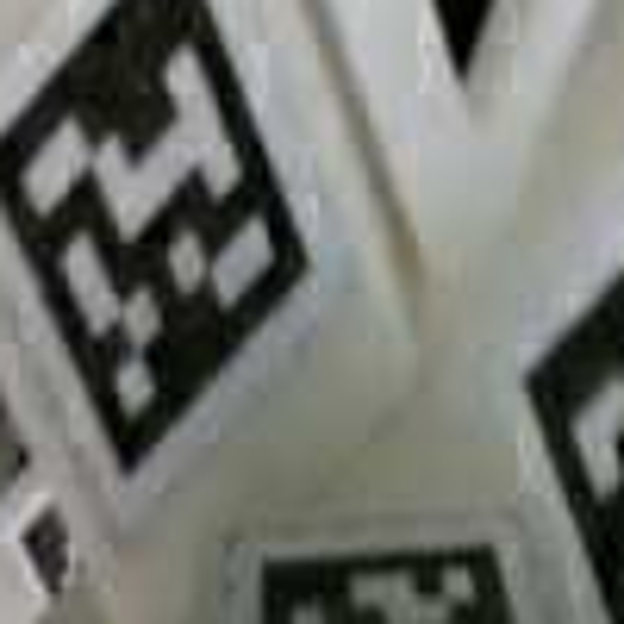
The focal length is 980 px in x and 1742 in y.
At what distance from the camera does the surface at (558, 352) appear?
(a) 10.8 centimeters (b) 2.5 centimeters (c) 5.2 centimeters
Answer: a
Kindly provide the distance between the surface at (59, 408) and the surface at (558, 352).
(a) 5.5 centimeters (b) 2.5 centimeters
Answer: a
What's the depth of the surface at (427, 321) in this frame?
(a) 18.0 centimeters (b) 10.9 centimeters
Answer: b
